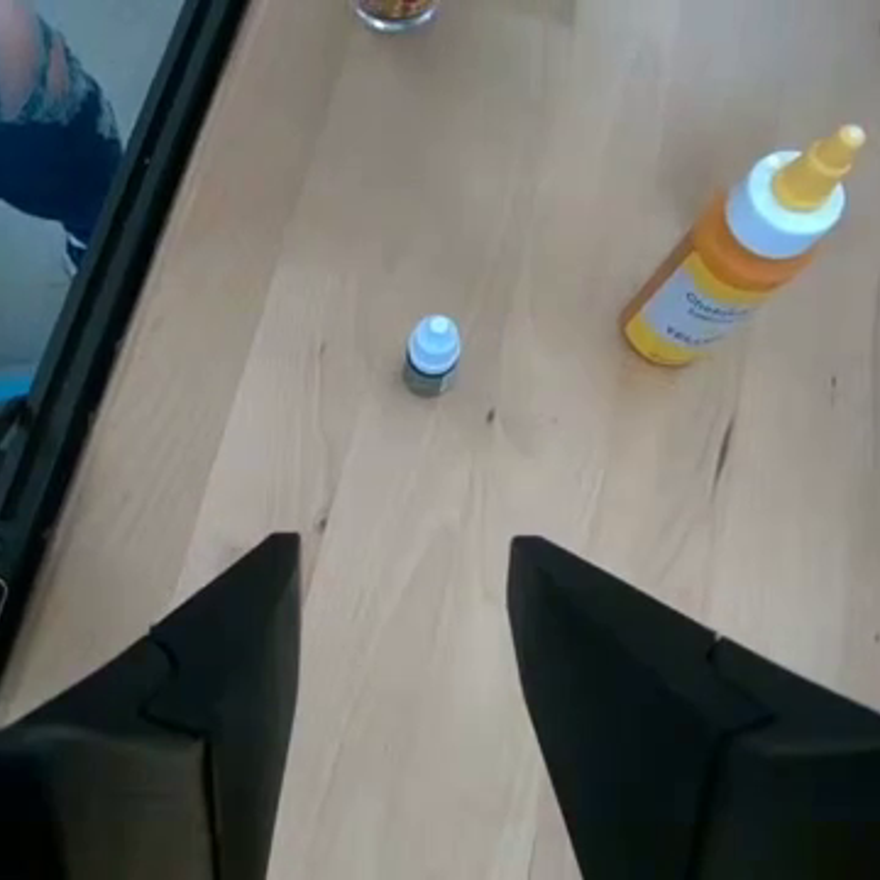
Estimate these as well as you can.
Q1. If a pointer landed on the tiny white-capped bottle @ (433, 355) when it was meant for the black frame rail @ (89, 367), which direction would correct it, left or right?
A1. left

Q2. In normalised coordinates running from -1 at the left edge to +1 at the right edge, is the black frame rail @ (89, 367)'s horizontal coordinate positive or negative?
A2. negative

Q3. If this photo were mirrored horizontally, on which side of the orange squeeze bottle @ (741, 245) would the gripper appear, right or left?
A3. right

